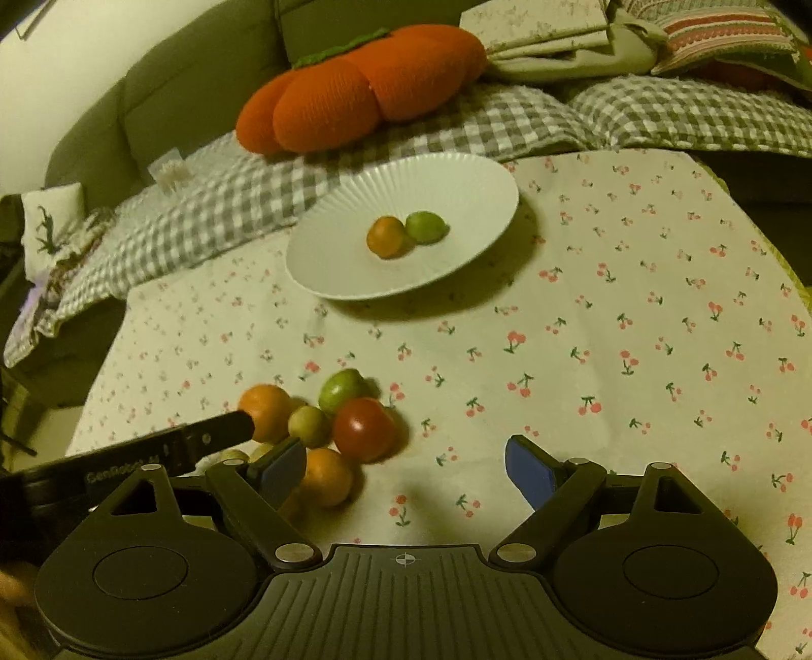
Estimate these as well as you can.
The breadth of the small orange fruit at x=386, y=235 is about 3.6 cm.
In camera coordinates, the red tomato has a depth of 21.2 cm.
Between the green fruit at x=344, y=389 and the white fluted plate, the one that lies farther from the camera is the white fluted plate.
The estimated width of the red tomato is 3.9 cm.
The physical width of the green lime comes out to 3.4 cm.
